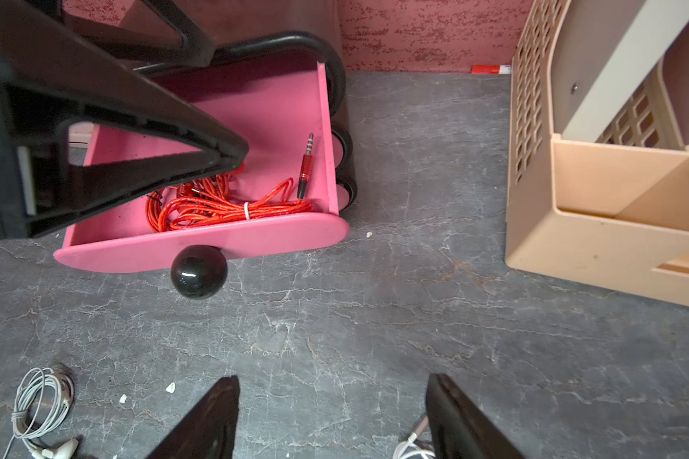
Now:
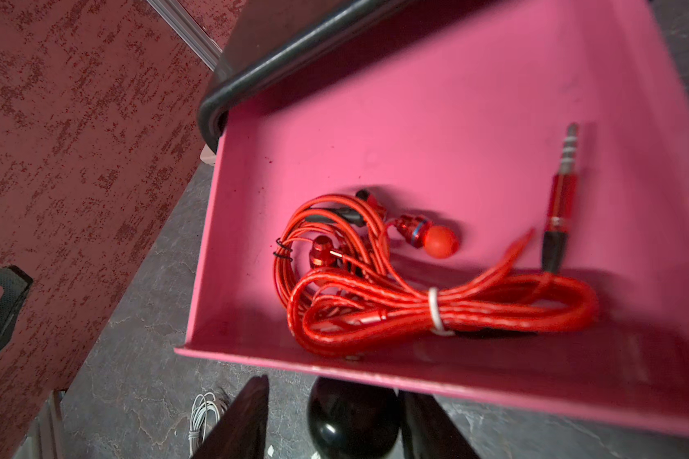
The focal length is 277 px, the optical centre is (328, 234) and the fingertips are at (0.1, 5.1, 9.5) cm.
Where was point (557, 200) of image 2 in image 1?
[304, 166]
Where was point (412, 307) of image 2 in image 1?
[235, 212]
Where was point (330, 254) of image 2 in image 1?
[194, 193]
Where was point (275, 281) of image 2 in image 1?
[150, 216]
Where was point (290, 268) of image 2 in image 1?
[159, 204]
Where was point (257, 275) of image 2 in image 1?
[127, 217]
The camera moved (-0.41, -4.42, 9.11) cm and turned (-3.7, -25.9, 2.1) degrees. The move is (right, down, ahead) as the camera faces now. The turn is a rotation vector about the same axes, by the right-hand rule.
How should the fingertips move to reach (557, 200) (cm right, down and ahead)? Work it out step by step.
Same point in image 1: (304, 166)
Lens distortion: small
With the camera's turn undone = (304, 166) rotated by (3.7, 25.9, -2.1) degrees = (432, 140)
Parallax in x = 432 - 557 = -125 px
Pixels from centre = 432 - 328 = 104 px
Depth = (focal length * move right - pixels from centre * move ahead) / parallax = (277 * (-0.41) - 104 * 9.11) / (-125) = (-113.57 - 947.44) / (-125) = -1061.01 / (-125) = 8.5 cm
Right of the camera = (x - centre x) * depth / focal length = (557 - 328) * 8.5 / 277 = 7.0 cm
Down from the camera = (y - centre y) * depth / focal length = (200 - 234) * 8.5 / 277 = -1.0 cm
Offset = (right, down, depth) - fingertips = (7.0, -1.0, 8.5) - (0.1, 5.1, 9.5) = (6.9, -6.1, -1.0) cm
Is that point where the fingertips would close? no
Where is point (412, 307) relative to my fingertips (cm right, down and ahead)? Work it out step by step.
Same point in image 1: (235, 212)
Lens distortion: small, but non-square pixels can throw off triangulation
Depth ~ 8.6 cm
Right of the camera ~ 2.6 cm
Down from the camera ~ 2.1 cm
Offset = (right, down, depth) - fingertips = (2.6, 2.1, 8.6) - (0.1, 5.1, 9.5) = (2.5, -3.0, -0.9) cm
Is that point where the fingertips would close? no
